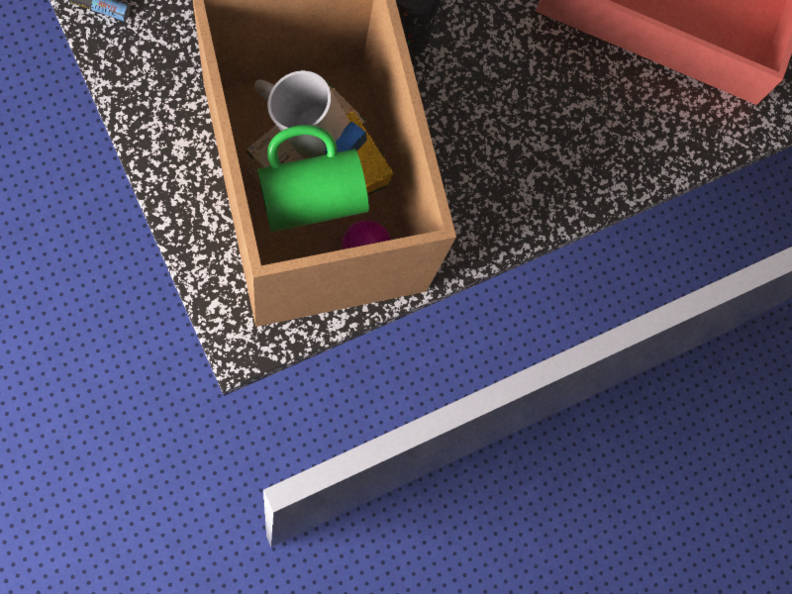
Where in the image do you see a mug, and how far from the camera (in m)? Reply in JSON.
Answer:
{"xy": [304, 108], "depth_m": 1.220}

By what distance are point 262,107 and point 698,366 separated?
123.8 centimetres

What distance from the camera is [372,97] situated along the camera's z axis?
134.6cm

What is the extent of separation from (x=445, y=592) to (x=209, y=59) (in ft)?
4.20

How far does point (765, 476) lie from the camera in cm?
221.6

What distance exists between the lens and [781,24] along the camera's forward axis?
1433 millimetres

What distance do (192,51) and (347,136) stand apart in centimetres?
28.5

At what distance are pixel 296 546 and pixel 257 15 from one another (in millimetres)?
1173

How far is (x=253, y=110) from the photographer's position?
134.3 centimetres

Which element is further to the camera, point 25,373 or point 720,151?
point 25,373

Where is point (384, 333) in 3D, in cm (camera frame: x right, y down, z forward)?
(-2.2, 7.0, 220.2)

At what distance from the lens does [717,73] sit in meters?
1.39

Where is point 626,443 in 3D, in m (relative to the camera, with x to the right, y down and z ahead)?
(0.446, 0.283, 2.202)

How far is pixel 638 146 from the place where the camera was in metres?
1.39

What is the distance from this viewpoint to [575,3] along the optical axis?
1.37 metres

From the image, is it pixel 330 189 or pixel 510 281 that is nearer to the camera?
pixel 330 189

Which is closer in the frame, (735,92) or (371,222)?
(371,222)

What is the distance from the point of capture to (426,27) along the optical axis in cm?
131.0
